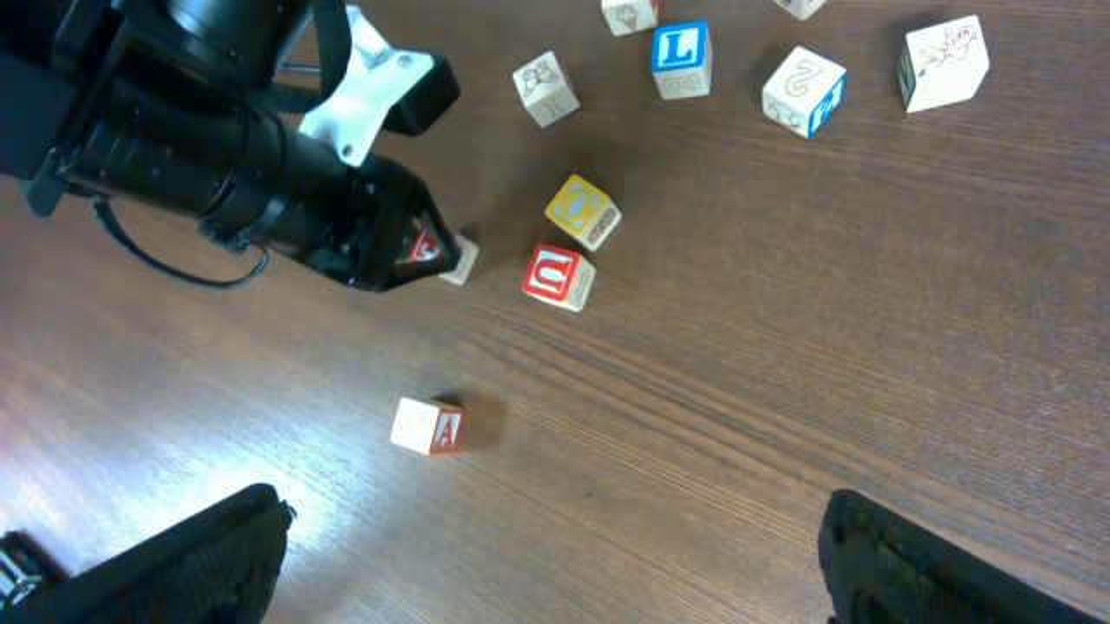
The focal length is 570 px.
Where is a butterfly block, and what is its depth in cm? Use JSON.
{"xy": [803, 89], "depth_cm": 29.9}
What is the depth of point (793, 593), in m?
0.281
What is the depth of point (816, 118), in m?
0.310
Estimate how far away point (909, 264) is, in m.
0.290
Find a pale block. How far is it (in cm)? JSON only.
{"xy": [545, 89], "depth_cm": 36.3}
